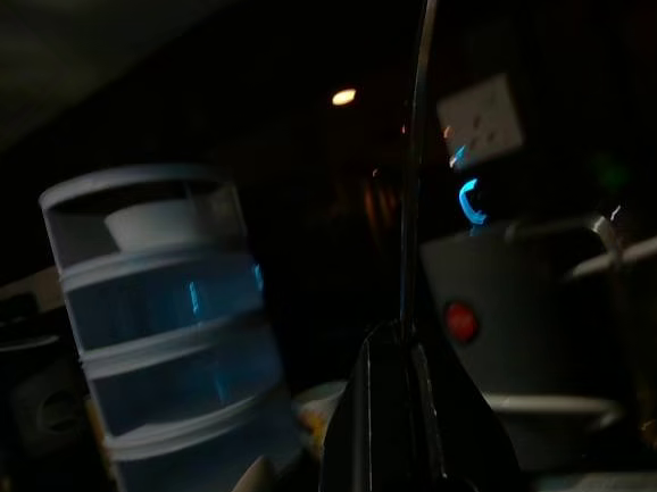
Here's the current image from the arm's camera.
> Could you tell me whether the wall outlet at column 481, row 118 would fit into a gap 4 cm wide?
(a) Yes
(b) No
(b) No
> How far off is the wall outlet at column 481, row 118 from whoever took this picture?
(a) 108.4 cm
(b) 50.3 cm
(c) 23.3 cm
(b) 50.3 cm
